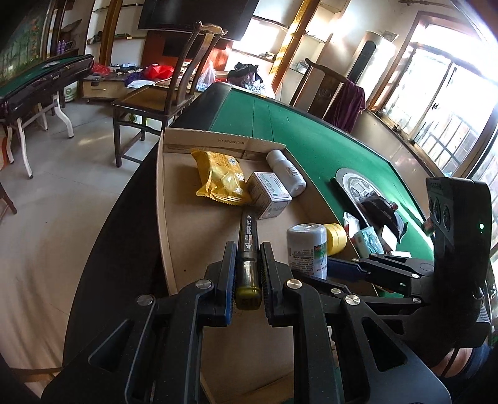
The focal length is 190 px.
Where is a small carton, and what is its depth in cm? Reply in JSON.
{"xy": [270, 197], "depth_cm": 20.9}
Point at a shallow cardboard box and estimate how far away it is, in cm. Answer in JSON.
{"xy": [246, 355], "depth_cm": 12.8}
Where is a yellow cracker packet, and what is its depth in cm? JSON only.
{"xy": [222, 176], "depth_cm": 21.2}
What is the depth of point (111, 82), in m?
1.43
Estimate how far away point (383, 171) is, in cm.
61.7
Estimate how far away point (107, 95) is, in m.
1.51
